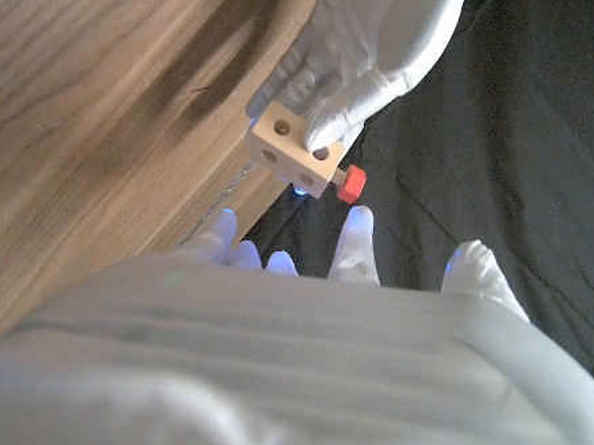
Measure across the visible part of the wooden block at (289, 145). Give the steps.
Physical size ≈ 6.4 cm
Opposite edges: (255, 123), (332, 175)
Apparent size = √((332 - 255)² + (175 - 123)²) = 93 px
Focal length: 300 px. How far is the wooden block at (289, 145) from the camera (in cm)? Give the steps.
Depth = focal length · physical size / apparent size = 300 · 6.4 / 93 = 20.6 cm
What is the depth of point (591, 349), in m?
0.708
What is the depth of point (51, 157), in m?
0.197
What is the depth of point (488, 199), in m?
0.725
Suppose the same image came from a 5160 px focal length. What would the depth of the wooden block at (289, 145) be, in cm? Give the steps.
Depth = focal length · physical size / apparent size = 5160 · 6.4 / 93 = 355.1 cm
